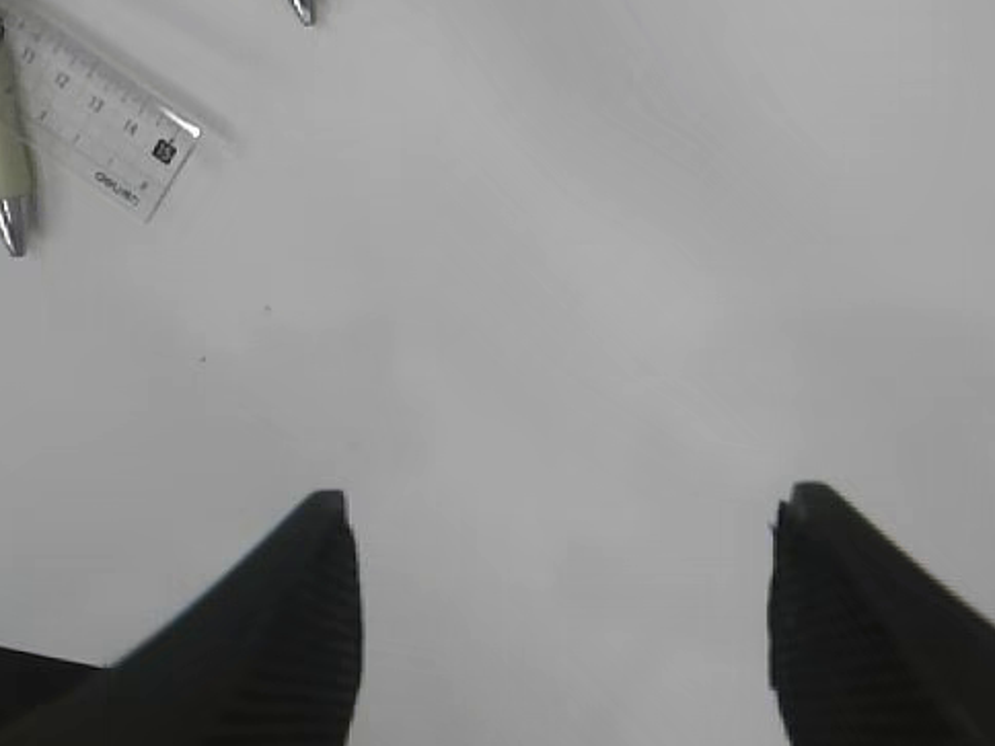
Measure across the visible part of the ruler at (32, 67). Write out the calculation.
Physical size ~ 2.8 cm
Endpoints: (0, 118), (59, 26)
Size in the image = sqrt((59 - 0)**2 + (118 - 26)**2) = 109 px
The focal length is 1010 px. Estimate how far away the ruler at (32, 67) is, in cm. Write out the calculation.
Depth = focal length * physical size / size in the image = 1010 * 2.8 / 109 = 25.9 cm
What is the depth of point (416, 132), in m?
0.272
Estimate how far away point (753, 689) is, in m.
0.319
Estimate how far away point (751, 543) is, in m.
0.306
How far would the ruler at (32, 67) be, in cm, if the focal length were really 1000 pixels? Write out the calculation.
Depth = focal length * physical size / size in the image = 1000 * 2.8 / 109 = 25.7 cm
